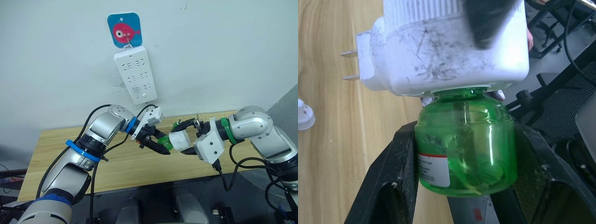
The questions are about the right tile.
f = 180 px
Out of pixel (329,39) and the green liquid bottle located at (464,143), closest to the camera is the green liquid bottle located at (464,143).
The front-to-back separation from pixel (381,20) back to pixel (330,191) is 5.2 inches.
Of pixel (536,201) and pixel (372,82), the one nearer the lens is pixel (536,201).
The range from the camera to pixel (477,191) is 2.6 inches.
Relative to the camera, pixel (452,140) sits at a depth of 2.6 inches.
